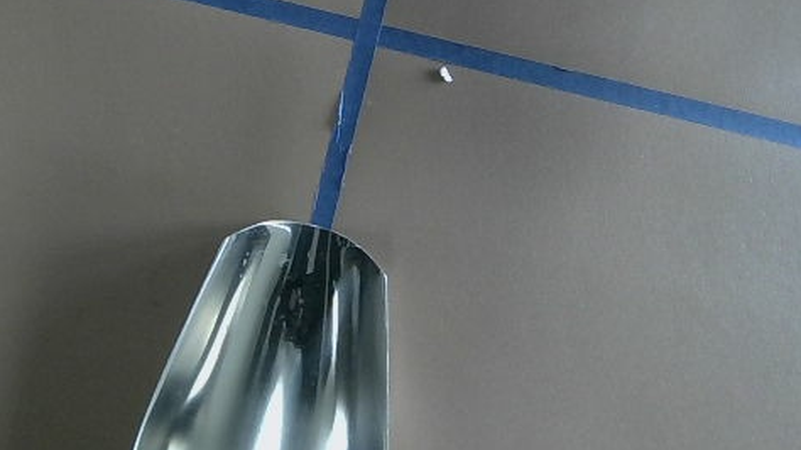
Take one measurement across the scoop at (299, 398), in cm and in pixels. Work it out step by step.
Actual size ≈ 9.4 cm
Edge pixels: (152, 398), (386, 398)
Size in the image = 386 − 152 = 234 px
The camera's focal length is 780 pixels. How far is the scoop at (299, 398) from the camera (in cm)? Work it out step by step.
Depth = focal length × actual size ÷ size in the image = 780 × 9.4 ÷ 234 = 31.3 cm
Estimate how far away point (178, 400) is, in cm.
30.8
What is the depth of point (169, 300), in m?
0.339
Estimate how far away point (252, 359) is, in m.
0.318
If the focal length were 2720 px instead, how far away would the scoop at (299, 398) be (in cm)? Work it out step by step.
Depth = focal length × actual size ÷ size in the image = 2720 × 9.4 ÷ 234 = 109.3 cm
